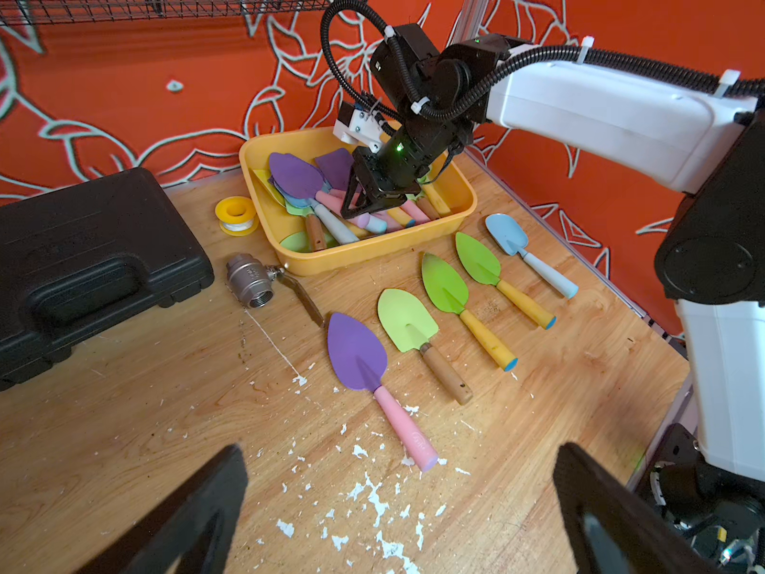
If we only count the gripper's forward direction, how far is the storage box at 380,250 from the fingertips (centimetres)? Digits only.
39.7
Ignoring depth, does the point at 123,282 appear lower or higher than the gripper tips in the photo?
higher
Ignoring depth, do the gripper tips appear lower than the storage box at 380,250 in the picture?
yes
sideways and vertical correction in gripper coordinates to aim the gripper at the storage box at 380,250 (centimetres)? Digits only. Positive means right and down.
-2.6, 10.1
